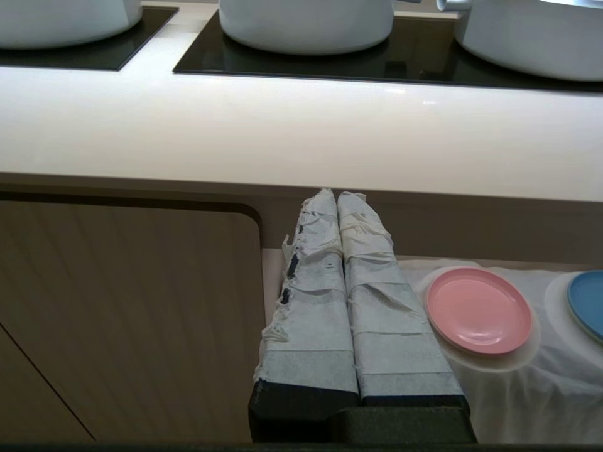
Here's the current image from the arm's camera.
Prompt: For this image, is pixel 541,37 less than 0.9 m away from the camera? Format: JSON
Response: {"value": true}

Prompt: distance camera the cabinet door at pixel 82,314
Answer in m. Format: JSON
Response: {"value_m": 0.598}

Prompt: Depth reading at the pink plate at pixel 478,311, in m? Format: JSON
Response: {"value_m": 0.827}

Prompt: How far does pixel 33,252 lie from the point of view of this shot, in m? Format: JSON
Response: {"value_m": 0.511}

